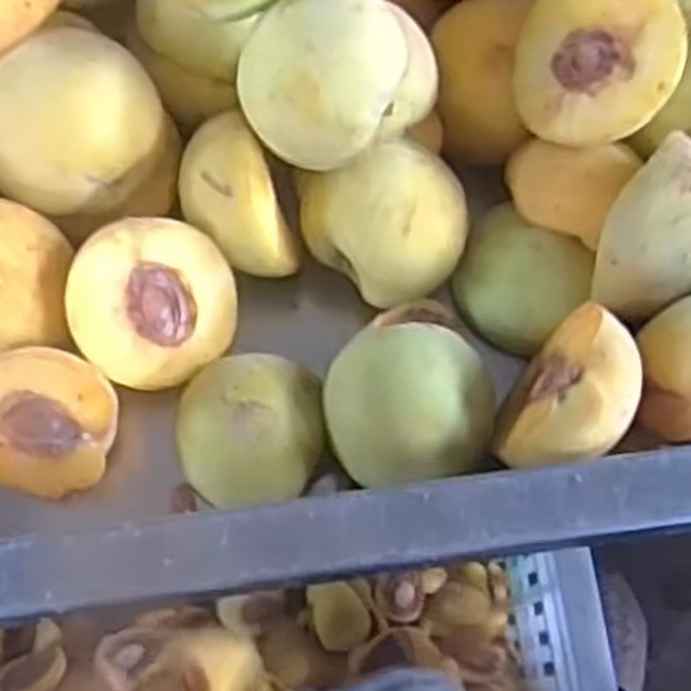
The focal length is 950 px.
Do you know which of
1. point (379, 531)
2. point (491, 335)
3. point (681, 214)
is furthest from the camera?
point (491, 335)

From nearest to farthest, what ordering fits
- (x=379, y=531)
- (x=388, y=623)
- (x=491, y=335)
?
(x=379, y=531)
(x=491, y=335)
(x=388, y=623)

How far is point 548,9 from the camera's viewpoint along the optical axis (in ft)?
1.212

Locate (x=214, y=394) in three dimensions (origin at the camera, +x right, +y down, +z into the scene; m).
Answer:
(-0.048, 0.018, 0.349)

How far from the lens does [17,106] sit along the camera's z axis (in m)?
0.344

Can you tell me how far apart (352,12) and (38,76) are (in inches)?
4.49

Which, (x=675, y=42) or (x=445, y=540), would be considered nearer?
(x=445, y=540)

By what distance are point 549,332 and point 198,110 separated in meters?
0.162

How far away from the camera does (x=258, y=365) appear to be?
35.3cm

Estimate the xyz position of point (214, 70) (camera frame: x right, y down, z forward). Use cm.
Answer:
(-5.0, -10.4, 36.9)

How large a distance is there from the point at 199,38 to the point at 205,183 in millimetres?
57

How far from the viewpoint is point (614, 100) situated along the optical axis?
0.353 meters

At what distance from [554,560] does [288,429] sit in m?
0.212

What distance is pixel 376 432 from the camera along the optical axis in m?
0.336

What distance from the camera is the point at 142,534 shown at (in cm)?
30.6

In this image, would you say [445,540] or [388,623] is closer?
[445,540]

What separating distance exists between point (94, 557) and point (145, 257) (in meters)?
0.112

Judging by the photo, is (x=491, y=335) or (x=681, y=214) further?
(x=491, y=335)

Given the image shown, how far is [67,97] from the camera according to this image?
343 mm

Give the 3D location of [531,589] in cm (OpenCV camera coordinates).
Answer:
(10.7, 14.0, 54.1)

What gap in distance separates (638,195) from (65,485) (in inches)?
9.12

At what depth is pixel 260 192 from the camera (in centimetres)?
35.7

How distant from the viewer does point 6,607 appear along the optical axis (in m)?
0.296
